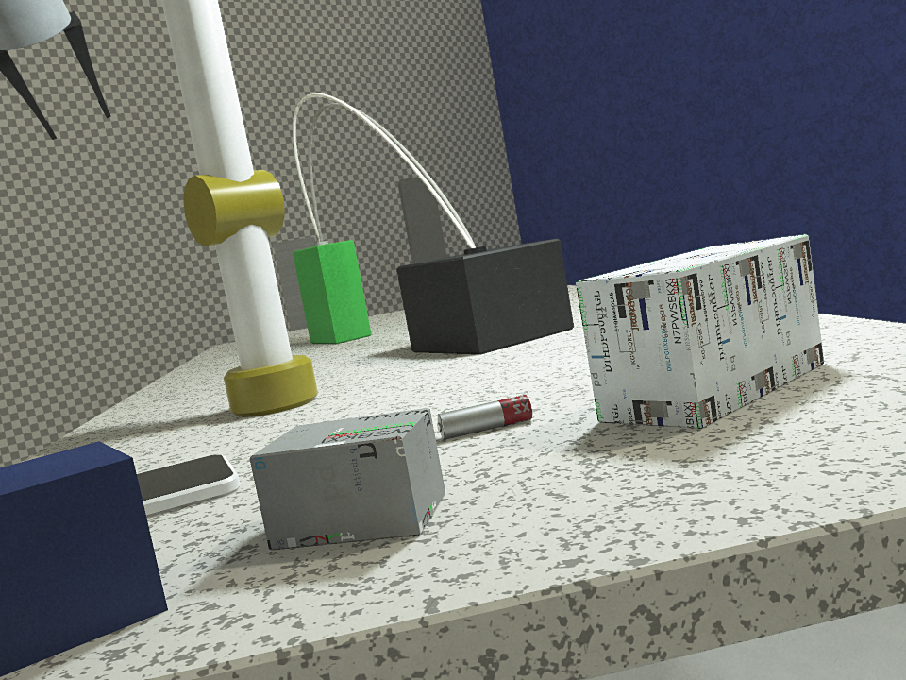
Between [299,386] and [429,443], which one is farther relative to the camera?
[299,386]

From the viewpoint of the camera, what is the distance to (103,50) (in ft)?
11.940

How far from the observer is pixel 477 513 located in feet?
1.006

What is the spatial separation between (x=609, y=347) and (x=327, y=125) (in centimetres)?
412.9

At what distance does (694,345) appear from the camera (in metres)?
0.361

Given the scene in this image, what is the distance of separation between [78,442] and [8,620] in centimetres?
43.1

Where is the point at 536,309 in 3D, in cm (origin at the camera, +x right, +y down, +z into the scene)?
(7.8, -2.9, 75.3)

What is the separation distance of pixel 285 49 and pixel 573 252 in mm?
1940

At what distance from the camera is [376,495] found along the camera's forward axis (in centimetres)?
29.4

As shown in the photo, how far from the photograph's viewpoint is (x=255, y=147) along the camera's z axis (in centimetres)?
405.5

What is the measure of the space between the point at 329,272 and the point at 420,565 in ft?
2.646

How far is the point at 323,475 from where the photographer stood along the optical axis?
0.974 ft

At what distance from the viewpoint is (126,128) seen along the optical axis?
3.696 meters

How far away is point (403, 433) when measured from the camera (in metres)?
0.293

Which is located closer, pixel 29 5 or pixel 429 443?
pixel 429 443

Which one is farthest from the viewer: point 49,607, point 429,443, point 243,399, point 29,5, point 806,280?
point 29,5

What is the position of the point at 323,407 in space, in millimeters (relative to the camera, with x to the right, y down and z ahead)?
(-96, 50, 597)
